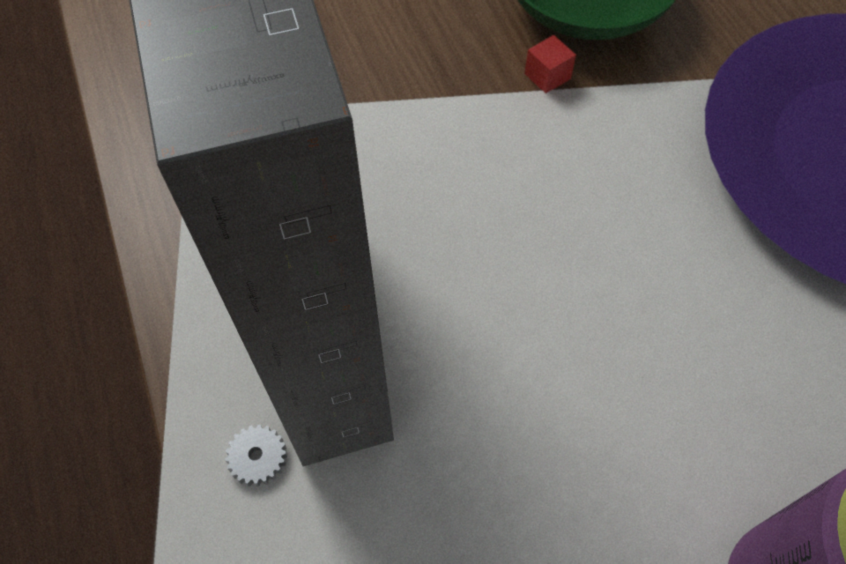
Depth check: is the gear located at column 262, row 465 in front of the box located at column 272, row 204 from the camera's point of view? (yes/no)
No.
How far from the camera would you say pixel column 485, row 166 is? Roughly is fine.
23 inches.
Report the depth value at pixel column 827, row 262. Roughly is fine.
21 inches.
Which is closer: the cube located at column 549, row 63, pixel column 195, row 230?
Pixel column 195, row 230.
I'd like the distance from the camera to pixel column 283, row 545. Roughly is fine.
18 inches.
